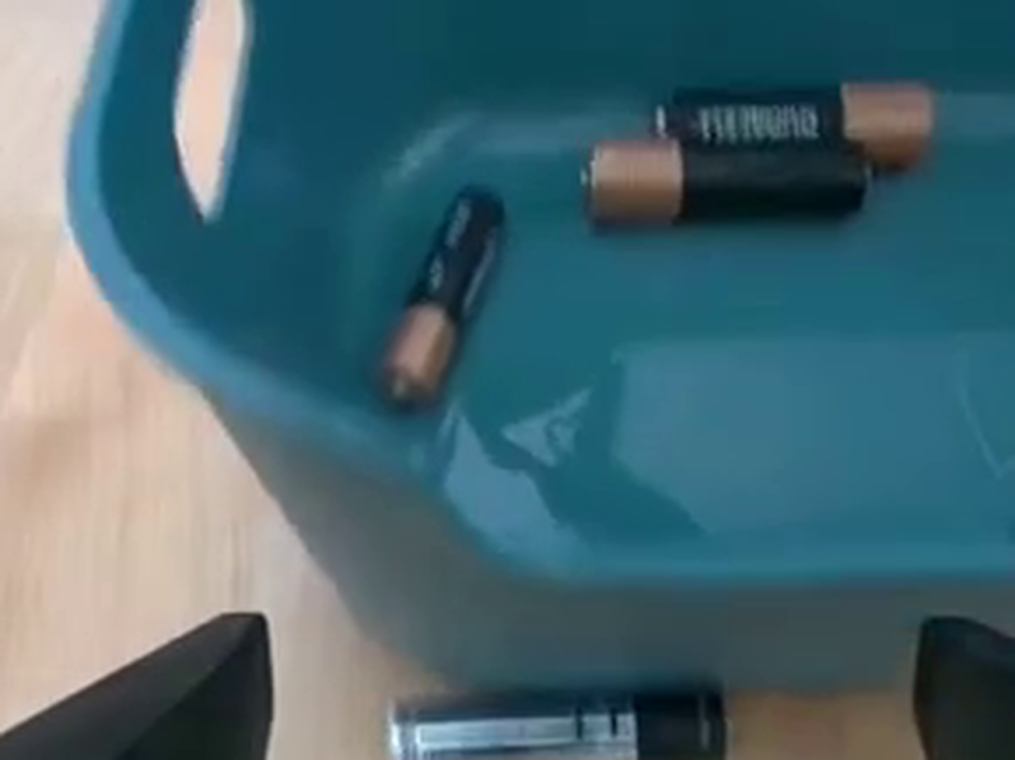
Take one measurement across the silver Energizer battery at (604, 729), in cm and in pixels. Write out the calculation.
Real size ≈ 4.1 cm
Edges: (389, 739), (721, 725)
Apparent size = √((721 - 389)² + (739 - 725)²) = 332 px
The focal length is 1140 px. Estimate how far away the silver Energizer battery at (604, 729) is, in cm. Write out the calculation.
Depth = focal length · real size / apparent size = 1140 · 4.1 / 332 = 14.1 cm
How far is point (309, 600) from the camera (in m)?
0.149
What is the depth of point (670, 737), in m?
0.138
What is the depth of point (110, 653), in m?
0.145
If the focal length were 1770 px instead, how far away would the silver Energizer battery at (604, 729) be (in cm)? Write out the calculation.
Depth = focal length · real size / apparent size = 1770 · 4.1 / 332 = 21.9 cm
